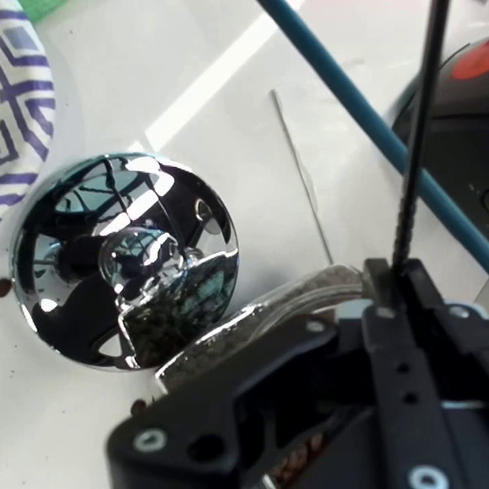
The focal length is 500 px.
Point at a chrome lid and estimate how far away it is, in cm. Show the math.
Location: (125, 246)
Opposite edges: (32, 330), (212, 189)
Apparent size = √((212 - 32)² + (330 - 189)²) = 229 px
True size ≈ 12.6 cm
Distance from the camera = focal length × true size / apparent size = 500 × 12.6 / 229 = 27.5 cm
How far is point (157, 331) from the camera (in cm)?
29.6
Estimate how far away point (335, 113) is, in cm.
36.6
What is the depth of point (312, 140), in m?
0.357
